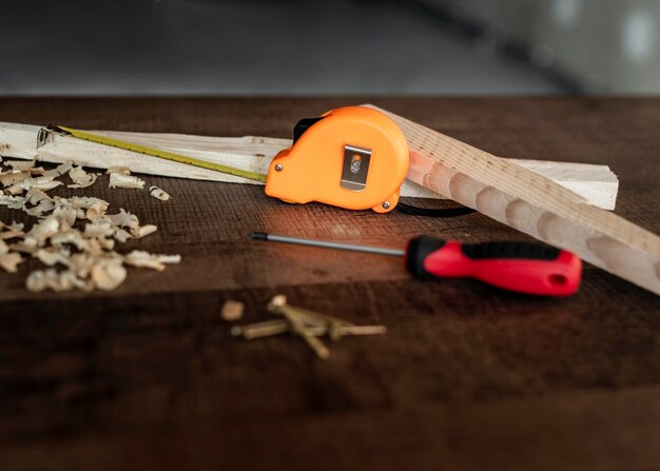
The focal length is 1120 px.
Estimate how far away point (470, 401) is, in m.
0.480
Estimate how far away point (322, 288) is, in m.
0.553
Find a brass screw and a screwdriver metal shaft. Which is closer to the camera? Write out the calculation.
Brass screw: pixel (297, 326), depth ≈ 51.5 cm
Screwdriver metal shaft: pixel (327, 244), depth ≈ 58.7 cm
Comparison: 51.5 < 58.7
Answer: brass screw
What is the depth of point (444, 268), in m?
0.560
